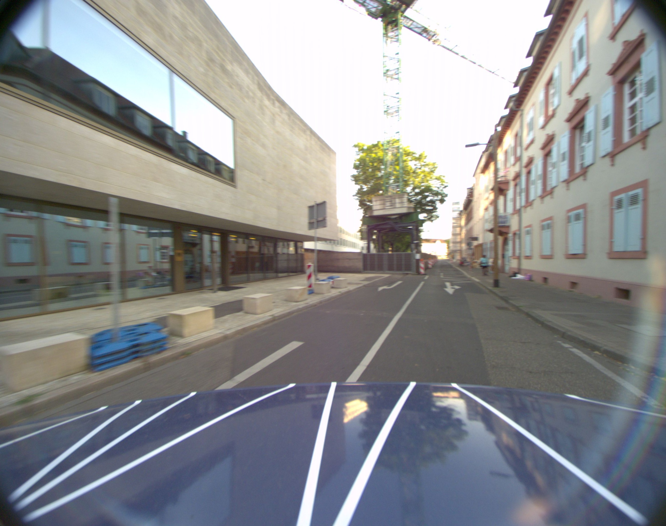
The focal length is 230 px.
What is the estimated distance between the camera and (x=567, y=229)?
31.0 feet

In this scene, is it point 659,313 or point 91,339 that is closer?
point 91,339

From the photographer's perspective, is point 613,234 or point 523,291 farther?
point 523,291

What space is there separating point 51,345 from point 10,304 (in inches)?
309

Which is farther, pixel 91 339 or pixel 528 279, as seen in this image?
pixel 528 279

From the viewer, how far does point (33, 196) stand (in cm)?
507

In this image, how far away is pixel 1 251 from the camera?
143 ft

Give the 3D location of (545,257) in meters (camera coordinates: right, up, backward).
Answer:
(10.33, 0.38, -11.44)

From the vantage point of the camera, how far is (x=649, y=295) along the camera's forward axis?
5.67m

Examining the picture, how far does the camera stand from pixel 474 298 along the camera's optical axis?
9.37 metres

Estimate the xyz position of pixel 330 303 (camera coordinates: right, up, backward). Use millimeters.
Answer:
(-144, -1488, -9070)

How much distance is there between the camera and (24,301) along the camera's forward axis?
34.4 feet

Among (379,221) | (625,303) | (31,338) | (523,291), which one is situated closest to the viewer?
(31,338)

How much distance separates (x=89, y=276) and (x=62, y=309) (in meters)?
14.8

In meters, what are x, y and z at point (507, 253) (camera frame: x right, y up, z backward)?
(14.45, 1.03, -19.55)

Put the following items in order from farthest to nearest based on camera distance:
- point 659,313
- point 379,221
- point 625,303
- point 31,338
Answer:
point 379,221, point 625,303, point 659,313, point 31,338

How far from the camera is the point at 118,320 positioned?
20.3 ft

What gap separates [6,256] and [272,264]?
6168cm

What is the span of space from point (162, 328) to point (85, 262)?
1983 centimetres

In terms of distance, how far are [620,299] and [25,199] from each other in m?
15.5

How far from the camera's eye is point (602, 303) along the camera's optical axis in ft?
23.8

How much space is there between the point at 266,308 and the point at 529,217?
15.6 metres

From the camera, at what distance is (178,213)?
7213mm
